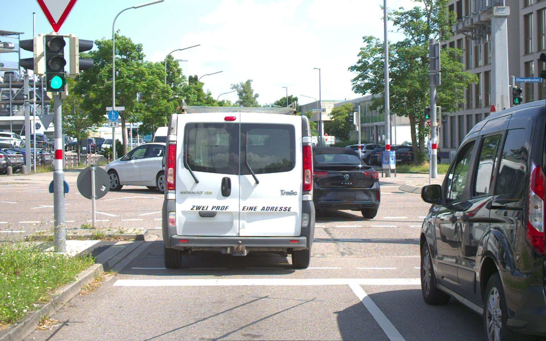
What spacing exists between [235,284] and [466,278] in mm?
3656

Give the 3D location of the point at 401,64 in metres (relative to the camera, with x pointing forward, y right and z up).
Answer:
(57.74, 7.71, 6.01)

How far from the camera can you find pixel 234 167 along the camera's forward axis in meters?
11.3

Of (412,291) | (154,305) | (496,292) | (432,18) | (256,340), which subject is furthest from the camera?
(432,18)

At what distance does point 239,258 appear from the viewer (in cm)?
1123

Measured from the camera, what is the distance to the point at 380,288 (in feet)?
35.1

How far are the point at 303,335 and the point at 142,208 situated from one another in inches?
616

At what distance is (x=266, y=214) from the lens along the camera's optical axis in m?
11.3

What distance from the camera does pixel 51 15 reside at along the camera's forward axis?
1403 cm

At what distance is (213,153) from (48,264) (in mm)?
2289

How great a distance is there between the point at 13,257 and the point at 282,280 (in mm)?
3072

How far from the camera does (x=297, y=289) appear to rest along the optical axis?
10.6m

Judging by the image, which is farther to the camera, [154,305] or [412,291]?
[412,291]

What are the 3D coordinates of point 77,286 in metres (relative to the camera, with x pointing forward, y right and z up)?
(9.79, -1.95, -1.20)

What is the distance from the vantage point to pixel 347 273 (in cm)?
1180

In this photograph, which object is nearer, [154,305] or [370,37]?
[154,305]

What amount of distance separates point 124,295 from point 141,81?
4537cm

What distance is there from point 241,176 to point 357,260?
2820 mm

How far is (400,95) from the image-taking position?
186 feet

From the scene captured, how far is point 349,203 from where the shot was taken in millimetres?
19816

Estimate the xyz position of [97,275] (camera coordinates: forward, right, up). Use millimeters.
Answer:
(10970, -1952, -1218)

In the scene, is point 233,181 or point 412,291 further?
point 233,181

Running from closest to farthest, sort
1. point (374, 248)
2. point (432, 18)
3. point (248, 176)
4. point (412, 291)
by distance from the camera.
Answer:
point (412, 291) → point (248, 176) → point (374, 248) → point (432, 18)
